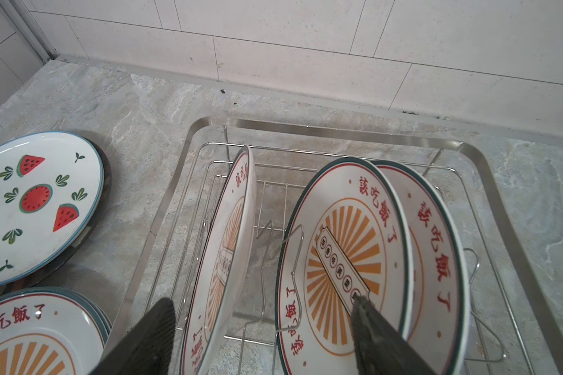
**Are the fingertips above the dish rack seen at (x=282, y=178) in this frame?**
No.

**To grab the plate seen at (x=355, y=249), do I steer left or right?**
Hmm, right.

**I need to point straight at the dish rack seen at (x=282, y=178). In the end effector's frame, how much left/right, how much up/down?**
Shift 4.3 cm to the right and 9.2 cm down.

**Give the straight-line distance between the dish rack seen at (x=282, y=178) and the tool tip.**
I'd put it at 28.2 cm.

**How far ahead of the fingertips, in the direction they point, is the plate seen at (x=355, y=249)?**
I'd say 8.2 cm.

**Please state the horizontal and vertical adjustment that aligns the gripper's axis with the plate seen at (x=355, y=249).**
To line the gripper up with the plate seen at (x=355, y=249) in its own frame, it should move 7.8 cm to the right and 5.1 cm down.

